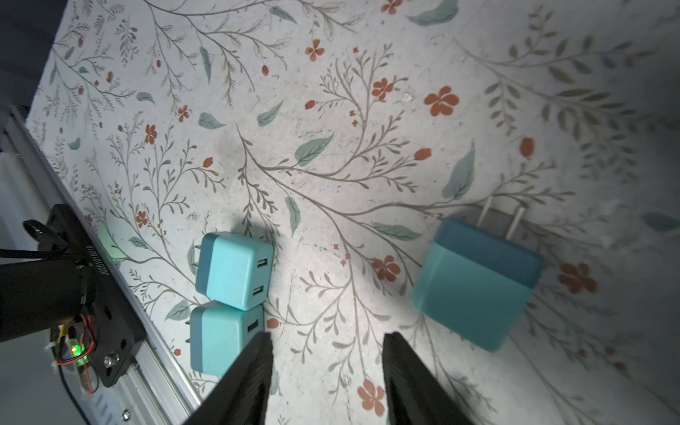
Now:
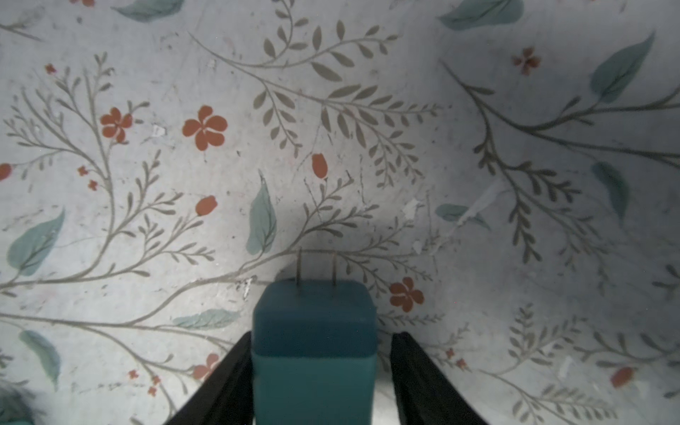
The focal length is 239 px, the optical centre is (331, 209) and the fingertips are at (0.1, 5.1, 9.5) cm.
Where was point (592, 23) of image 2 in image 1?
out of view
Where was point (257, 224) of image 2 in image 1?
[456, 177]
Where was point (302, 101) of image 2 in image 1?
[529, 95]
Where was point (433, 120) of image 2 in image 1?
[667, 132]
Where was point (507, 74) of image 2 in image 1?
out of view
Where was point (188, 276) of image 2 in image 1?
[393, 197]
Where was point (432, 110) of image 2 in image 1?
[670, 124]
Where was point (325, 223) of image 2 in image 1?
[516, 193]
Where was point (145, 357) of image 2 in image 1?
[347, 239]
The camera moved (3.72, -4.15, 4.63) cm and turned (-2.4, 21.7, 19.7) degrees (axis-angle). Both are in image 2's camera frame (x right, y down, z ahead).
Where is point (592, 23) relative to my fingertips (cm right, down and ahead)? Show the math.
In image 1: out of view, so can't triangulate
Depth ≈ 9.7 cm
Right of the camera ≈ 10.7 cm
Down from the camera ≈ -7.0 cm
From the fingertips = (right, down, depth) - fingertips = (10.7, -7.0, 9.7) - (0.1, 5.1, 9.5) = (10.6, -12.1, 0.2) cm
Between the fingers? no
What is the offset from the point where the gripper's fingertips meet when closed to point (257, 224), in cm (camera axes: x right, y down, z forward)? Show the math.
In image 1: (456, 177)
Lens distortion: small
With the camera's turn undone = (456, 177) rotated by (2.4, -21.7, -19.7) degrees = (340, 149)
Shift in x = 340 - 257 = 83 px
Pixels from centre = 340 - 331 = 9 px
Depth = (focal length × move right - pixels from centre × move ahead) / shift = (239 × 3.72 - 9 × 4.63) / 83 = (889.08 - 41.67) / 83 = 847.41 / 83 = 10.2 cm
Right of the camera = (x - centre x) × depth / focal length = (257 - 331) × 10.2 / 239 = -3.2 cm
Down from the camera = (y - centre y) × depth / focal length = (224 - 209) × 10.2 / 239 = 0.6 cm
From the fingertips = (right, down, depth) - fingertips = (-3.2, 0.6, 10.2) - (0.1, 5.1, 9.5) = (-3.3, -4.5, 0.7) cm
Between the fingers? no
